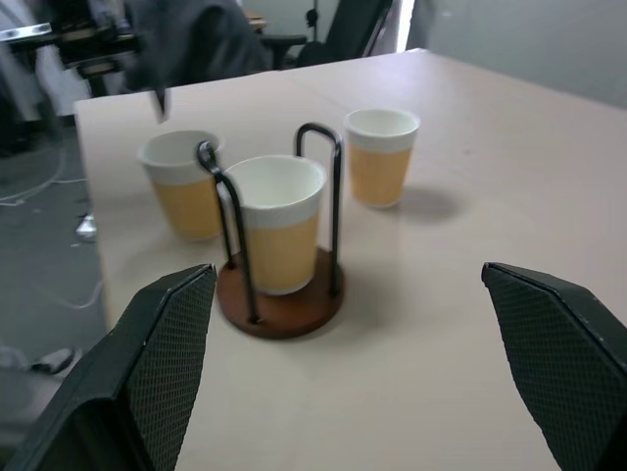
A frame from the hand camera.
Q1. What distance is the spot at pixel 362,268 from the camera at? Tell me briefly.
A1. Maybe 33.3 centimetres.

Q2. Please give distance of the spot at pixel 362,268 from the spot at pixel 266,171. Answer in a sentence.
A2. They're about 11.8 centimetres apart.

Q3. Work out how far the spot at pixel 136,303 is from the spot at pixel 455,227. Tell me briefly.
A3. Around 35.4 centimetres.

